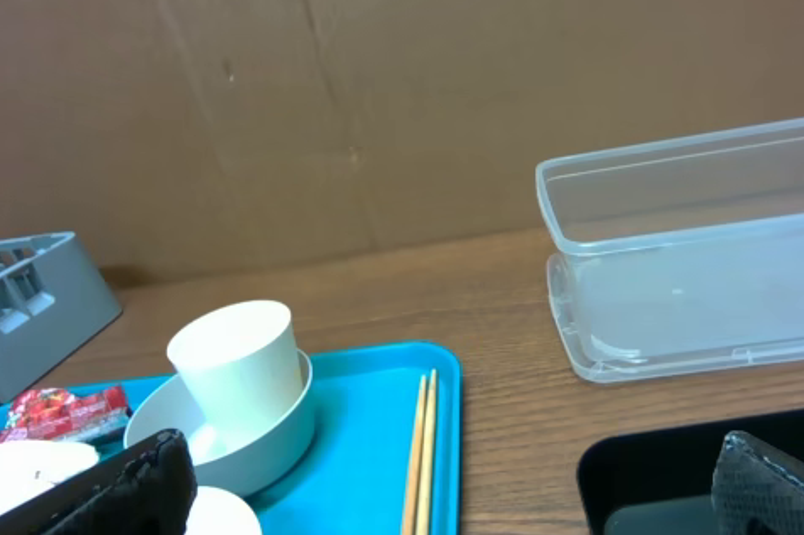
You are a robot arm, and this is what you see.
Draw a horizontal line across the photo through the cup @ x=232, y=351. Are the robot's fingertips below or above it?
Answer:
below
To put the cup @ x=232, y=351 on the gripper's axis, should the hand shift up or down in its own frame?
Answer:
down
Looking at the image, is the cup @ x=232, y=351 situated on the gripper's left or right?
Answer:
left
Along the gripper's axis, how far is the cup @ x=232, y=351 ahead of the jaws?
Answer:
214 millimeters
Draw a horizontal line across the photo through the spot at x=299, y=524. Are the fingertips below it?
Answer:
no
